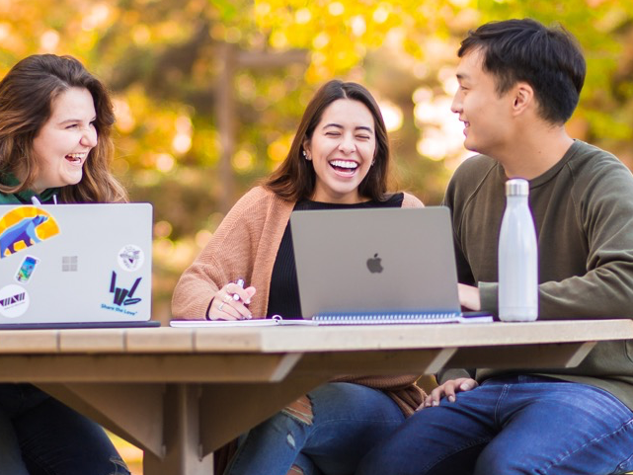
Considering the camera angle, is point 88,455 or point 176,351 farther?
point 88,455

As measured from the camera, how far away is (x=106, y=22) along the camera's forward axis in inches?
1121

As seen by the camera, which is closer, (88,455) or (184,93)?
(88,455)

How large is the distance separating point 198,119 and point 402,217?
24.2 meters

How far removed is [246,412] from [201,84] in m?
23.7

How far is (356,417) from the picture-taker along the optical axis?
453 cm

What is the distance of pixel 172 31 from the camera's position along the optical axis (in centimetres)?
2854

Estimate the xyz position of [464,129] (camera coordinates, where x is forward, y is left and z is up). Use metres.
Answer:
(4.90, -0.44, 0.32)

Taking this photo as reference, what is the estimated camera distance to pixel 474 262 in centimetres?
497

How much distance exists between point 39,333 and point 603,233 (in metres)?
1.69

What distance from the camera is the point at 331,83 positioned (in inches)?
199

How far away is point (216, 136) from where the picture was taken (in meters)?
28.5

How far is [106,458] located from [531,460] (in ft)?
4.05

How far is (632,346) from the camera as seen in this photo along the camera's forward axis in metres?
4.55

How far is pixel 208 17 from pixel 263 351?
79.6 ft

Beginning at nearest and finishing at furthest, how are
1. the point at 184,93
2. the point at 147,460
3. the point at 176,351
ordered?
the point at 176,351 → the point at 147,460 → the point at 184,93

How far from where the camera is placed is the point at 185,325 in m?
4.05

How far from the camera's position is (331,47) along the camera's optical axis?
1455cm

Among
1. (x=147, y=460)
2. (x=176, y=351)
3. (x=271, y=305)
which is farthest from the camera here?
(x=271, y=305)

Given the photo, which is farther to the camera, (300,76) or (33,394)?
(300,76)

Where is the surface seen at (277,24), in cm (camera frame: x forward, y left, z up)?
(1504, 35, 192)

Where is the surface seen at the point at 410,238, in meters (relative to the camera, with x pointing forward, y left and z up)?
(4.00, -0.23, 0.00)

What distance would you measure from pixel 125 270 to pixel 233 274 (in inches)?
40.6
